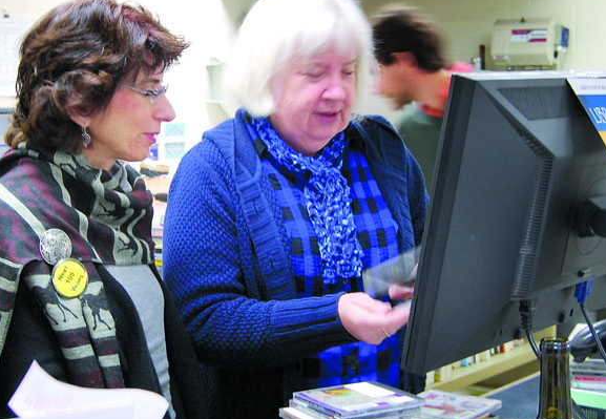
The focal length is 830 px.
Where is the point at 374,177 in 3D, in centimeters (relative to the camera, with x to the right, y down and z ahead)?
(14, -6, 159)

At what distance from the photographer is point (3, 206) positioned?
114 centimetres

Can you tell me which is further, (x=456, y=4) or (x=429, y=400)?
(x=456, y=4)

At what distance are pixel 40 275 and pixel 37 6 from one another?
111 inches

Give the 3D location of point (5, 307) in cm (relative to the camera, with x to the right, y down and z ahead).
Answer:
(-39, 13, 109)

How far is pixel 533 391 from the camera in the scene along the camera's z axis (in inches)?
61.2

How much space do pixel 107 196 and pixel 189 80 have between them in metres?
3.02

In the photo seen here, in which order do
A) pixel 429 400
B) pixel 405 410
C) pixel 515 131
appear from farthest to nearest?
pixel 429 400 → pixel 405 410 → pixel 515 131

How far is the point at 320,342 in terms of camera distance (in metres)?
1.31

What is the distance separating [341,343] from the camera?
132 centimetres

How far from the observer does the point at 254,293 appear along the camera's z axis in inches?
55.3

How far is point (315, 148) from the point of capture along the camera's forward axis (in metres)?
1.54

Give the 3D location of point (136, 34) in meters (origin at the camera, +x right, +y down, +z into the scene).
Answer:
(-0.26, -0.27, 1.29)

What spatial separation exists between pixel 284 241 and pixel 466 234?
0.54 meters

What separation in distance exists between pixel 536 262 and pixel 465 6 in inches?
121

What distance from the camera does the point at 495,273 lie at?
3.24 feet

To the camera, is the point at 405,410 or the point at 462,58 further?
the point at 462,58

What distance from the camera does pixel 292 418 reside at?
1.19 metres

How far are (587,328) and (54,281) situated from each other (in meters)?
0.81

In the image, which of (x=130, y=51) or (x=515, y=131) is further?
(x=130, y=51)

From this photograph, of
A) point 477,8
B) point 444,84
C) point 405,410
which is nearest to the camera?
point 405,410

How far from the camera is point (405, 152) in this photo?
5.36ft

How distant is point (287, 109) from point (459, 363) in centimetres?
153
